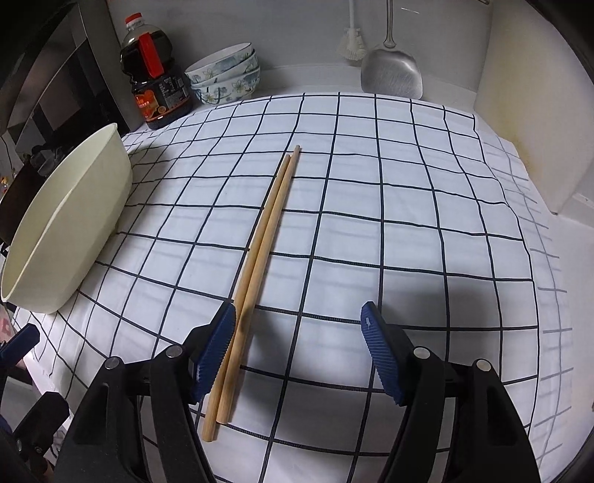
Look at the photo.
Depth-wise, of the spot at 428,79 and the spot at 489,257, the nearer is the spot at 489,257.
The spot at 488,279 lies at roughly 4.9 in from the camera.
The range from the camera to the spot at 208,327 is 3.5 in.
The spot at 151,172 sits 9.5 in from the camera.
